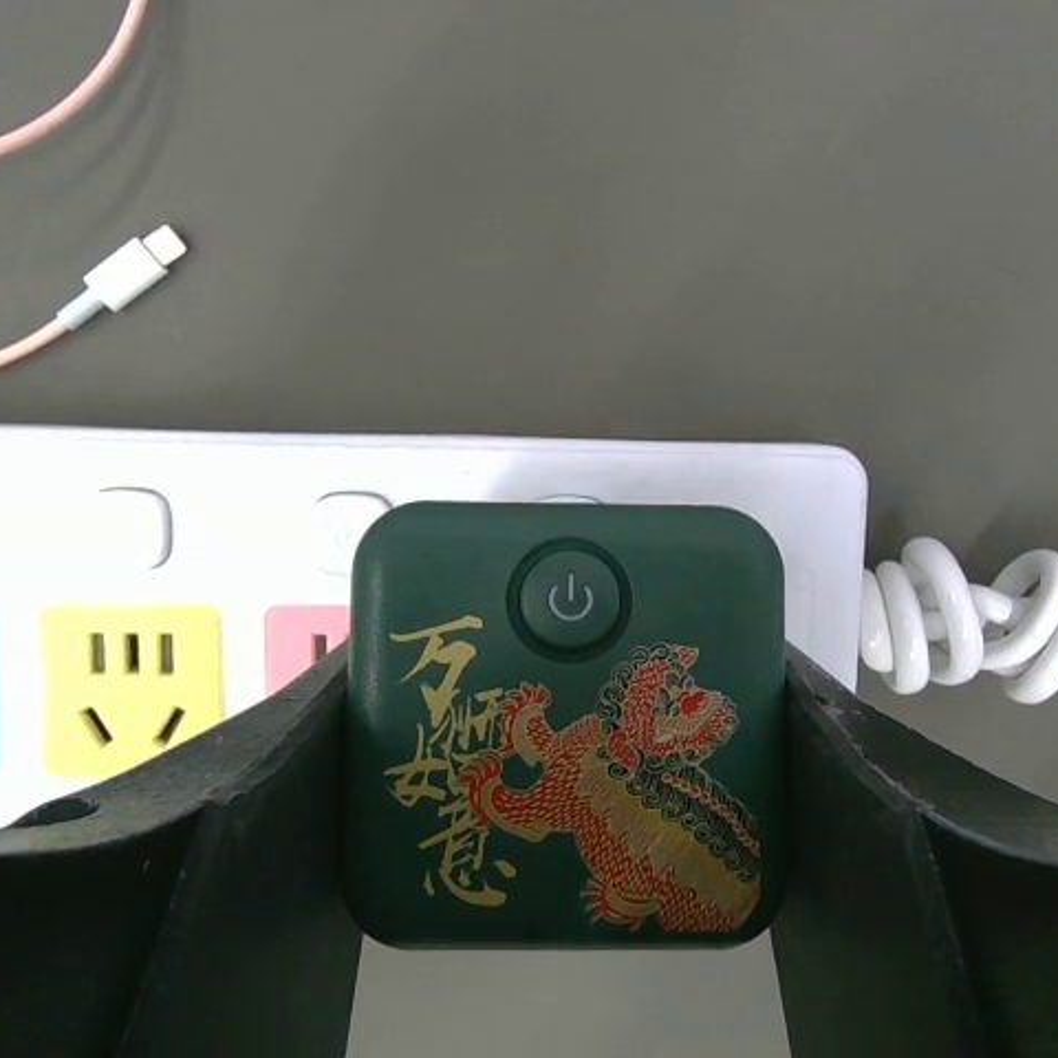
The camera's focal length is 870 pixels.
What's the minimum gripper opening that fits around the dark green cube adapter in m? roughly 0.054 m
